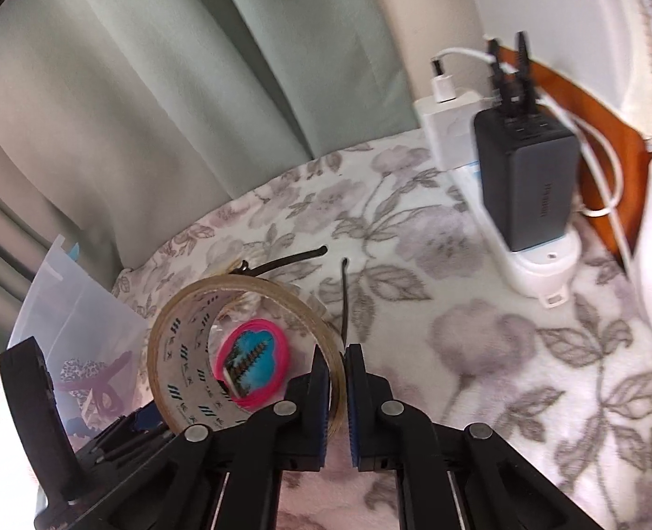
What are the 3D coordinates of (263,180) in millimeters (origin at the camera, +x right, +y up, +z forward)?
(-73, 100, 322)

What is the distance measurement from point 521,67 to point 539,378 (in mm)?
148

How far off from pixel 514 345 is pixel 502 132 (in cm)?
10.7

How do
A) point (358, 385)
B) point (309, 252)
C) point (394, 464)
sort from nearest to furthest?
point (394, 464)
point (358, 385)
point (309, 252)

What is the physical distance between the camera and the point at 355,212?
24.4 cm

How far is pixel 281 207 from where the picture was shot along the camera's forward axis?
0.304 m

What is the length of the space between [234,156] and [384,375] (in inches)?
10.26

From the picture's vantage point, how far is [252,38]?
0.189m

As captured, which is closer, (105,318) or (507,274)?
(507,274)

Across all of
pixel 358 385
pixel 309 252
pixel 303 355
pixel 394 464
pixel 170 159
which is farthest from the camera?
pixel 170 159

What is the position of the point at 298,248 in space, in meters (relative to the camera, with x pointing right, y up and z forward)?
(-0.024, 0.015, 0.251)

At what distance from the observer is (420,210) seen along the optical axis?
21.2cm

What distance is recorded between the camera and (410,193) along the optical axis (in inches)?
8.97

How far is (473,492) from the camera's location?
46 mm

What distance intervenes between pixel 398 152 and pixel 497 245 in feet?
0.541

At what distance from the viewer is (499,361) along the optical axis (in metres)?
0.125

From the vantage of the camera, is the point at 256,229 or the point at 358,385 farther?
the point at 256,229

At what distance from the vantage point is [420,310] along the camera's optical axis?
0.165 meters

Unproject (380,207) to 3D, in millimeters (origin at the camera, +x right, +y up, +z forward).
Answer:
(46, 48, 233)

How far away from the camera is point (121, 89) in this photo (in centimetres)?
19.8

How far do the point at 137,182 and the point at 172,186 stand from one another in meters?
0.049

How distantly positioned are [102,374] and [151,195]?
9.01 inches
